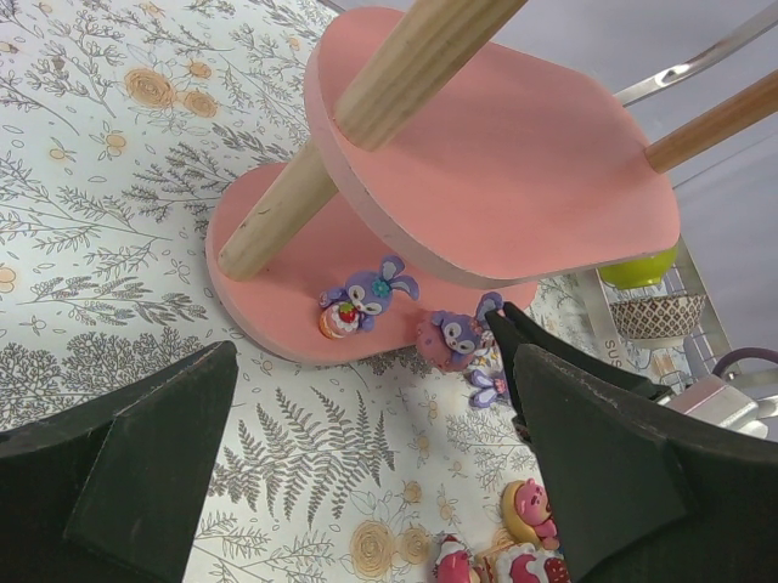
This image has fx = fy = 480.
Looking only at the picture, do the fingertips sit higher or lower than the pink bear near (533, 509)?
Higher.
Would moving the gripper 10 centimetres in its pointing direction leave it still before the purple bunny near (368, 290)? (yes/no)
Yes.
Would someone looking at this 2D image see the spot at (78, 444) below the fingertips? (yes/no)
Yes.
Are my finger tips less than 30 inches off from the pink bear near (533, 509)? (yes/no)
Yes.
